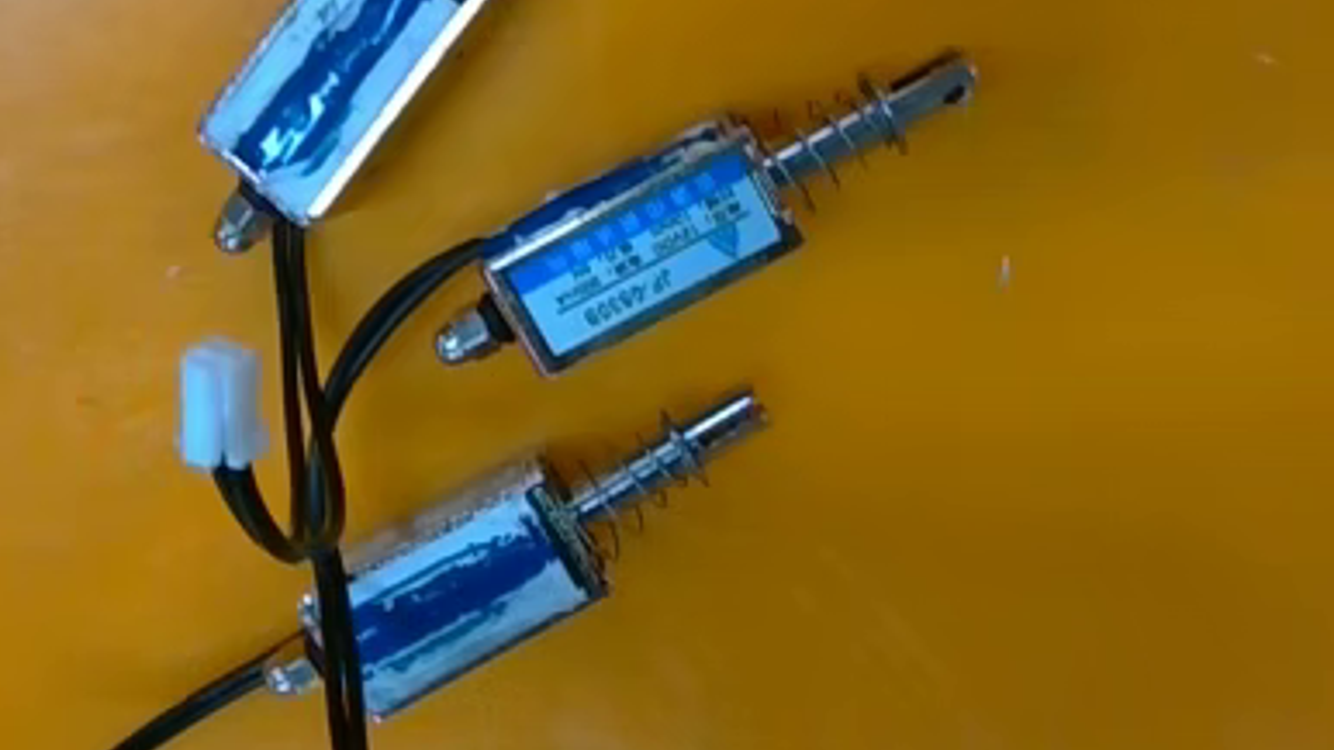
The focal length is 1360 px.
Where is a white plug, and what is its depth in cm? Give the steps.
Pixel: (219, 392)
Edges: (222, 340), (222, 464)
Span in pixels = 464 - 340 = 124 px
Actual span ≈ 1.4 cm
Depth = focal length · actual span / span in pixels = 1360 · 1.4 / 124 = 15.4 cm
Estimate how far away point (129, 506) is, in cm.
16.0
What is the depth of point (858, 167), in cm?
14.7
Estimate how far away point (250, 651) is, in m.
0.164
